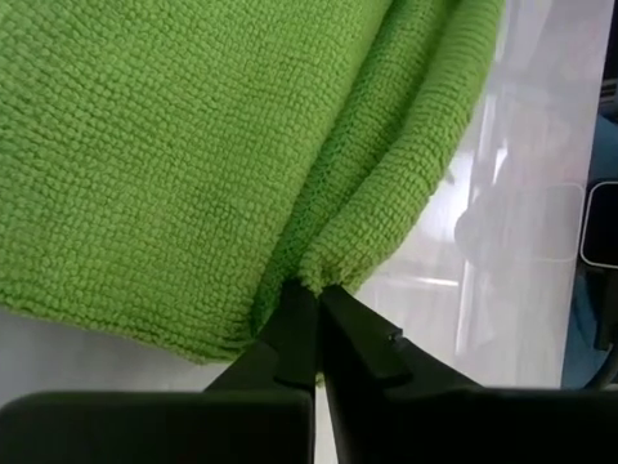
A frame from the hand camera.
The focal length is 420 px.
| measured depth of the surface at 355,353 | 7 cm |
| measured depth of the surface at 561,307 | 22 cm |
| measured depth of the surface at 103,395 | 3 cm |
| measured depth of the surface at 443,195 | 15 cm |
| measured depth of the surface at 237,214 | 11 cm |
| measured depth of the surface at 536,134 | 19 cm |
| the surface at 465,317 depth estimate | 17 cm |
